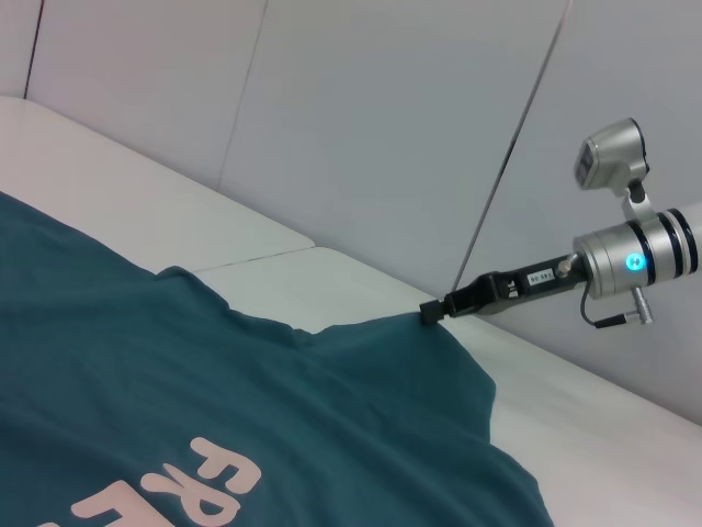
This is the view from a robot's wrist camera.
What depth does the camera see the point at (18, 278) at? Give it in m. Looks like 0.504 m.
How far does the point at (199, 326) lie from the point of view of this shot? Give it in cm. Its depth is about 53.0 cm.
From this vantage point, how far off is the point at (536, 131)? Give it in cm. About 76.5 cm.
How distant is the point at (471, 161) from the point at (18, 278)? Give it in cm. It comes to 51.4 cm.
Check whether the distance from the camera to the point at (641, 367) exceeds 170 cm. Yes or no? No
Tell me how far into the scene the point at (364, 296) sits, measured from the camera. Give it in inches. The depth is 29.8 in.
